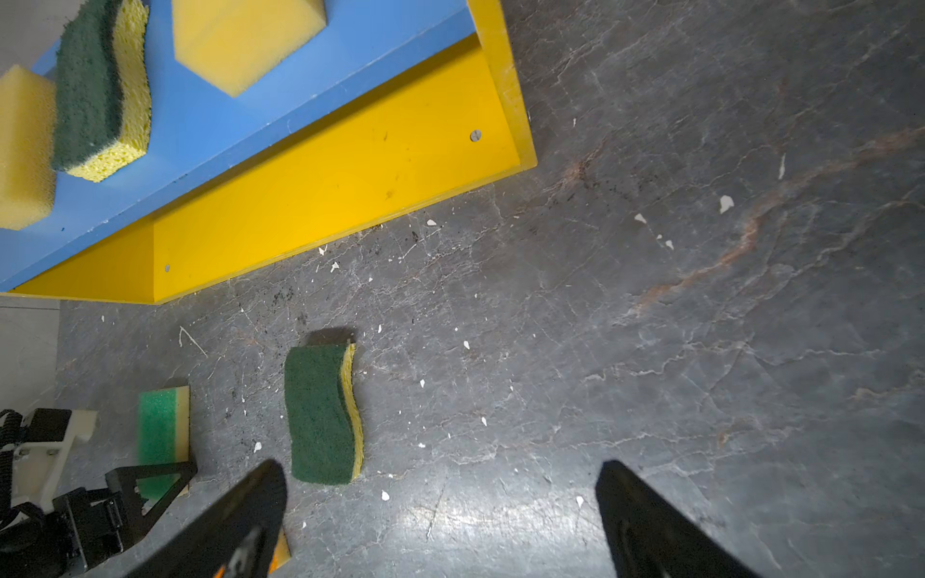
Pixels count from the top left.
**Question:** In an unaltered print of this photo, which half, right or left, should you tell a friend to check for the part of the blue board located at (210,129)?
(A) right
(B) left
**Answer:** (B) left

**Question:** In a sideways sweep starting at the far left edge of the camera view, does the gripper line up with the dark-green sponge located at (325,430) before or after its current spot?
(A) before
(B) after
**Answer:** (A) before

